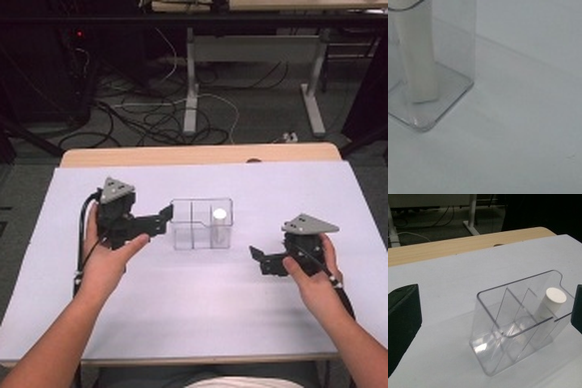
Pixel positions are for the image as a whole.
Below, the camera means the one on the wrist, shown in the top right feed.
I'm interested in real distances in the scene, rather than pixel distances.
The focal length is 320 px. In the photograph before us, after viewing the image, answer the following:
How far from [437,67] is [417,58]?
0.019 m

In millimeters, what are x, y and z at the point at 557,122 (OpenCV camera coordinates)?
(46, 16, 208)

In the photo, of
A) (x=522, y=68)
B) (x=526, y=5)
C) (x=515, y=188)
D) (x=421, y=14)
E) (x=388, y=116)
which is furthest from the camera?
(x=526, y=5)

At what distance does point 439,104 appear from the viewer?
19.5 cm

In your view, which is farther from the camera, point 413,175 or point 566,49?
point 566,49

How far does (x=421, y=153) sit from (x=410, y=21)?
0.268 feet

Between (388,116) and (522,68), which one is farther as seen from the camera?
(522,68)

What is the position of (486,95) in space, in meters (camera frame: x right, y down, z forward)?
(0.001, -0.001, 0.223)

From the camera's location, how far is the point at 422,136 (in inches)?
7.73

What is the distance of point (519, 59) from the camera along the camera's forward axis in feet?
0.817

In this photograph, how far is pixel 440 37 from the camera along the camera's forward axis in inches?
6.47

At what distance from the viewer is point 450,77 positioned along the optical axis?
19.3cm

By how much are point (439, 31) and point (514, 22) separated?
13.6 cm

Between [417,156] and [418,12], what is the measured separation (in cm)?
8.6

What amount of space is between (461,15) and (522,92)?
0.077m

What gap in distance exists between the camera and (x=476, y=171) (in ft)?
0.596

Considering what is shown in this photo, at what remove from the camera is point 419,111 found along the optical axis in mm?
186

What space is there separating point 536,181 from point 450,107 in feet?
0.238

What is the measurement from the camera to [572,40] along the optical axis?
0.875 ft

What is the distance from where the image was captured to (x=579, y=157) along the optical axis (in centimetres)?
18.9

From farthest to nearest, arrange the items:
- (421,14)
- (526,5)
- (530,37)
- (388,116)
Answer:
(526,5) → (530,37) → (388,116) → (421,14)

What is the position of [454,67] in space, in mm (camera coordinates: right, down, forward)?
(-18, -17, 189)

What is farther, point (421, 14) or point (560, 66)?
point (560, 66)
